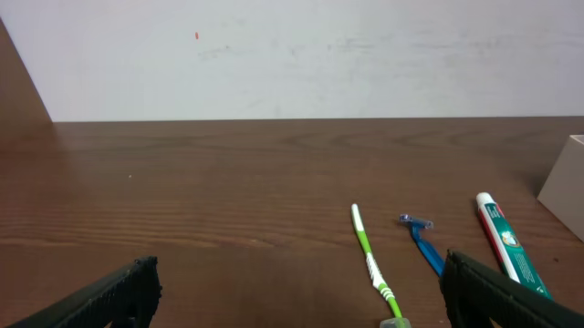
The teal Colgate toothpaste tube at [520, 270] relative to the end effector axis, up/down, as seen from the wrist camera?
13.3 centimetres down

how much do we shift the wrist sideways to center the fingers on the toothbrush at [380, 285]
7.8 centimetres to the right

Is the teal Colgate toothpaste tube on the left or right of the gripper as seen in the photo?
right

Report the distance the teal Colgate toothpaste tube lies ahead of the fingertips along the gripper's heading.
12.9 centimetres

in gripper-cam coordinates, is the toothbrush at [380, 285] an up move or a down move?
down

Along the approach direction, how far must the gripper still advance to reach the toothbrush at [380, 285]?
12.1 centimetres

